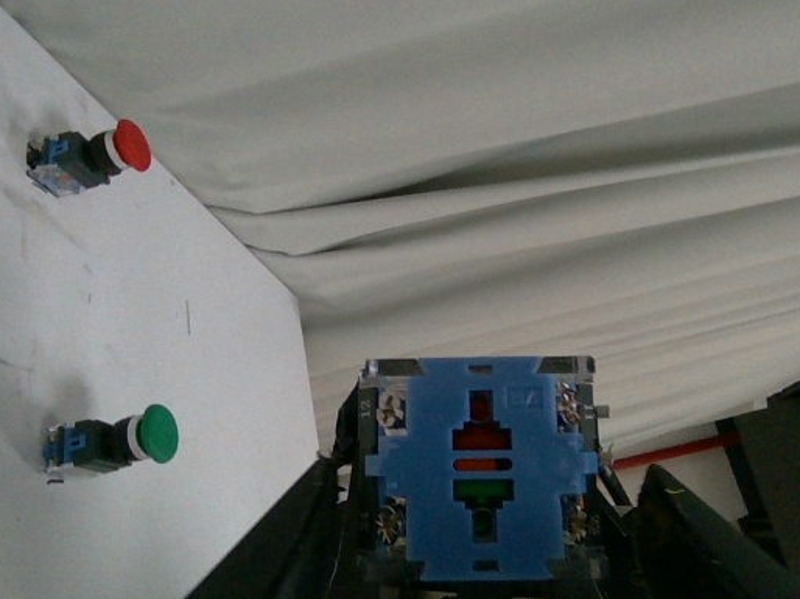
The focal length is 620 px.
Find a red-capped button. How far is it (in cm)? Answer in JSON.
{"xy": [133, 148], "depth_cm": 44.4}
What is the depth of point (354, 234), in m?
0.765
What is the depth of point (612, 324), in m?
1.131
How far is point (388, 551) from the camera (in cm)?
8.7
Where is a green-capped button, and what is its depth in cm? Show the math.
Location: (156, 428)
Opposite edges: (138, 423), (176, 442)
Size in the image = √((176 - 138)² + (442 - 423)²) = 42 px
True size ≈ 2.8 cm
Depth = focal length × true size / size in the image = 620 × 2.8 / 42 = 41.3 cm
